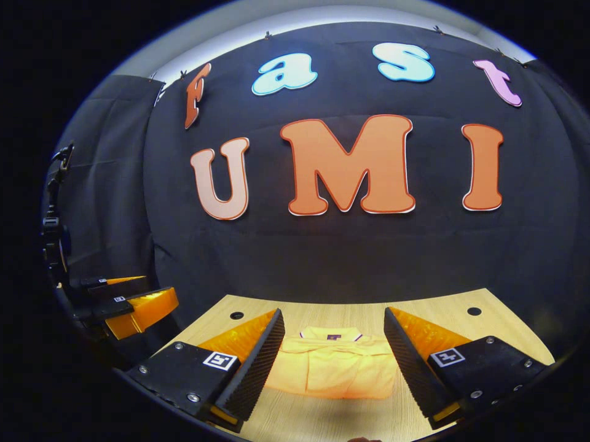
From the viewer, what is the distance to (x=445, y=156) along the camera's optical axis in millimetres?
408

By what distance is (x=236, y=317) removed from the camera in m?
0.625

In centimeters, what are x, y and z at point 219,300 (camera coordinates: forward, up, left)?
(75.8, -38.3, 34.2)

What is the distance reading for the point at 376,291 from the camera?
585mm

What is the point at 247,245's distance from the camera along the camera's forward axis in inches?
27.02

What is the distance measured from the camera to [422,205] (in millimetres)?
466

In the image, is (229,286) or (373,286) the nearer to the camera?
(373,286)

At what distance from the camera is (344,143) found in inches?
19.66

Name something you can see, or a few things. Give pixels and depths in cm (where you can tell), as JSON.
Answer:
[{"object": "wooden table", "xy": [364, 318], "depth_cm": 53.3}, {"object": "pale yellow shirt", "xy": [334, 368], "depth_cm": 33.8}, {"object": "dark stand", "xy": [54, 233]}]

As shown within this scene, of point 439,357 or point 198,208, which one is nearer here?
point 439,357

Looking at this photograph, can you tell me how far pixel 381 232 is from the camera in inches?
20.77

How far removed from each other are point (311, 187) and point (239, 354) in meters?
0.520

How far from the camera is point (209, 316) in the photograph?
2.046ft

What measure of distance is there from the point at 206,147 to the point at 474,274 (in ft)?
3.690

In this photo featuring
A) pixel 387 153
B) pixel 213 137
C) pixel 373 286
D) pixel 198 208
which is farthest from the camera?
pixel 198 208

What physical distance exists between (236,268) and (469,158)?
0.908 m

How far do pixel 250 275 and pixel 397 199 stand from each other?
0.595 metres

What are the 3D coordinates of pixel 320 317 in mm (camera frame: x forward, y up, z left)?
(581, -363, -73)
